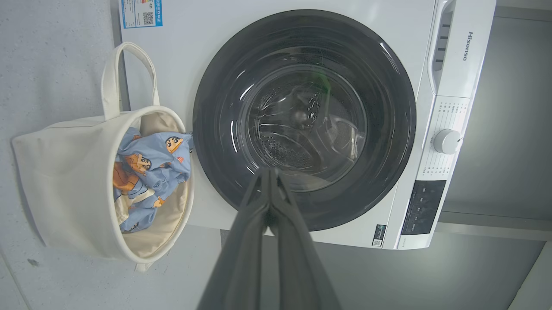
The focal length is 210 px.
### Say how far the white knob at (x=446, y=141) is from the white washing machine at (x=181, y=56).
Around 0.706m.

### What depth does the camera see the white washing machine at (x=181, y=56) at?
Around 0.522m.

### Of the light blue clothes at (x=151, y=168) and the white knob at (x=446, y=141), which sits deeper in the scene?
The white knob.

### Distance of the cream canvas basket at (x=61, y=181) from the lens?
Around 0.348m.

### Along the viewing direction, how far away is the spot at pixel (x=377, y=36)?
Around 0.443m.

